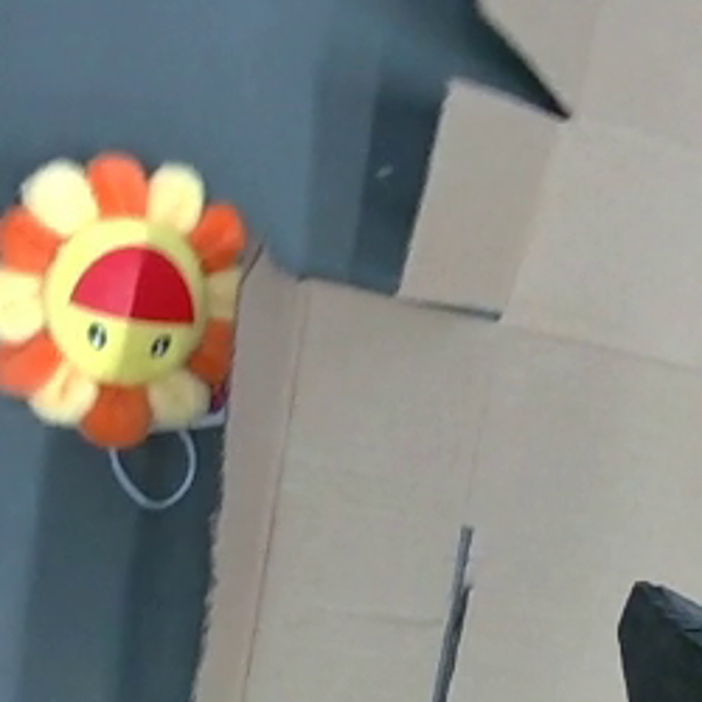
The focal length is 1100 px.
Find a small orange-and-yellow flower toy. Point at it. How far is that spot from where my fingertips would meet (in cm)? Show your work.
Where the fingertips would meet: at (302, 617), depth: about 14.9 cm
Small orange-and-yellow flower toy: at (108, 290), depth: about 25.5 cm
Ahead = object depth - fingertip depth = 25.5 - 14.9 = 10.6 cm
Right of the fingertips: about -4.4 cm
Down from the fingertips: about -6.2 cm
Straight-line distance = sqrt(ahead^2 + right^2 + down^2) = sqrt(10.6^2 + (-4.4)^2 + (-6.2)^2) = 13.0 cm
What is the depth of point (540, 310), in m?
0.322
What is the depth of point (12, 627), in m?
0.276
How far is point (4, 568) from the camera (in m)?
0.273
